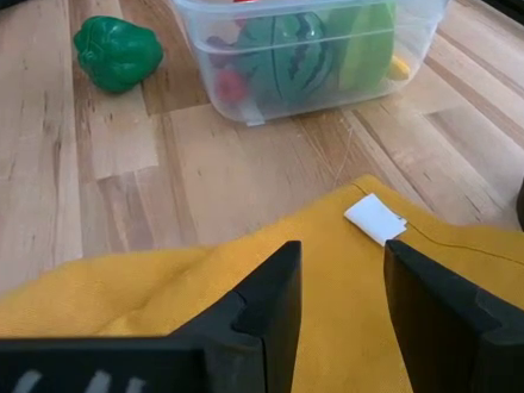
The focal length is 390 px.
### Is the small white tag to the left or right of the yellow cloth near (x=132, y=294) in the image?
right

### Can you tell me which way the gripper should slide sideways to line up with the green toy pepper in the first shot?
left

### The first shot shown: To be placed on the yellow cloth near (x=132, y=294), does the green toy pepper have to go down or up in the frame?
down

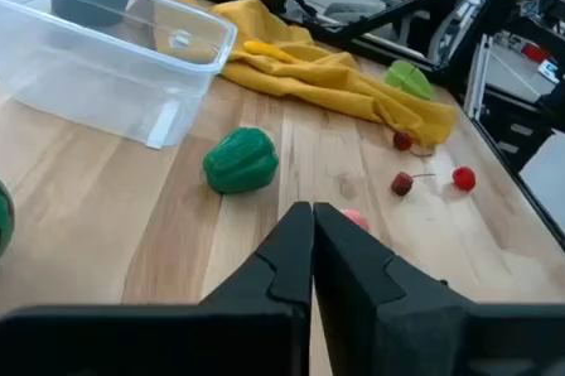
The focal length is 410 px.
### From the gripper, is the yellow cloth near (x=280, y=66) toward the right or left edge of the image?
left

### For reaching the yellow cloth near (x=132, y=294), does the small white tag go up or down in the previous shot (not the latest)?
down

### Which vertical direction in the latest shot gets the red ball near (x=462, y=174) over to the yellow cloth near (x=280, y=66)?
up

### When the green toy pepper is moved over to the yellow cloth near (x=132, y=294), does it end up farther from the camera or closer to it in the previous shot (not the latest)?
closer

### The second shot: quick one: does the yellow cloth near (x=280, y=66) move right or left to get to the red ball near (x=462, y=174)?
right

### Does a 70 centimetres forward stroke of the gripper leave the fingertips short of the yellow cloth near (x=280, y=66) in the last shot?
no

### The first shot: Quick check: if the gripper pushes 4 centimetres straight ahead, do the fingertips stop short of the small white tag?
yes

